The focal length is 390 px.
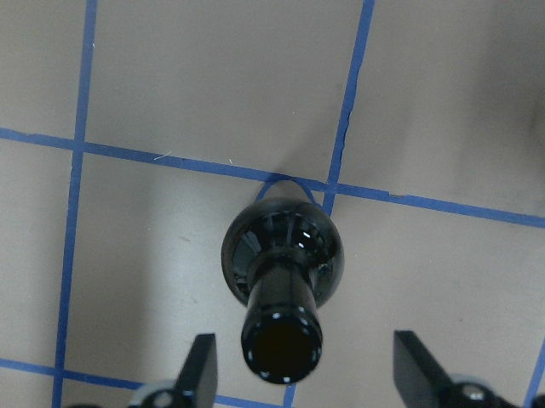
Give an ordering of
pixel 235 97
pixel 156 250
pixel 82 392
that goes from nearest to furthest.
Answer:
1. pixel 235 97
2. pixel 156 250
3. pixel 82 392

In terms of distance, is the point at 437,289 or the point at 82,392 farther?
the point at 82,392

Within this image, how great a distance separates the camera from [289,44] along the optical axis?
353mm

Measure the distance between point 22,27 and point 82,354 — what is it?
0.323 metres

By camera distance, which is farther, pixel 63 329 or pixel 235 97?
pixel 63 329

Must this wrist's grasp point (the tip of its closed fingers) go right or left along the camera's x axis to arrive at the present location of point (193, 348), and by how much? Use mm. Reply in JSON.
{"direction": "left", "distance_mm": 40}

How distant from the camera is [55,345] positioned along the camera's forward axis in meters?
0.406

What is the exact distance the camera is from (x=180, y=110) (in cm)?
36.4

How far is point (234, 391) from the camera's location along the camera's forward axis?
40.9cm

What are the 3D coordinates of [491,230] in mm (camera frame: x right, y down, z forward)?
(205, 28, 377)

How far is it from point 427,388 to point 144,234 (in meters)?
0.320

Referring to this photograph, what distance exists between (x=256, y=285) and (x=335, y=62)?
0.829ft

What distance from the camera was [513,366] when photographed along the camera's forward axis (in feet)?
1.308

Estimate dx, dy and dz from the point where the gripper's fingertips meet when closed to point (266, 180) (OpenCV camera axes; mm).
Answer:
(-21, -80, 213)

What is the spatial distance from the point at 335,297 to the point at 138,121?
254mm

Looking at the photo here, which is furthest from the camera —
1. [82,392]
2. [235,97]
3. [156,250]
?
[82,392]

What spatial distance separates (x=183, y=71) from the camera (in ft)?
1.177

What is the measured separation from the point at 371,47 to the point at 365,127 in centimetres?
7.1

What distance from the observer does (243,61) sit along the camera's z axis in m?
0.356

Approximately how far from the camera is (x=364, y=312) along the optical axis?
1.287 ft

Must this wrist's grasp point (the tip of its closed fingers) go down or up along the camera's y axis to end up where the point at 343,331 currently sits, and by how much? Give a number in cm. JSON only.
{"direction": "down", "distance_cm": 7.2}

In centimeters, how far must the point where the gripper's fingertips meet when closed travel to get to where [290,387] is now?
28.1

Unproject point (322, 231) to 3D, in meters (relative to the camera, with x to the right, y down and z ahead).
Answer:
(0.025, 0.017, 0.217)

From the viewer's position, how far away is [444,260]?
1.254 ft

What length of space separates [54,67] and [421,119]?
340 millimetres

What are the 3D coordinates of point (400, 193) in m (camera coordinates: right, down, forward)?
(0.116, -0.008, 0.372)

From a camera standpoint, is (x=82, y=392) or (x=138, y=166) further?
(x=82, y=392)
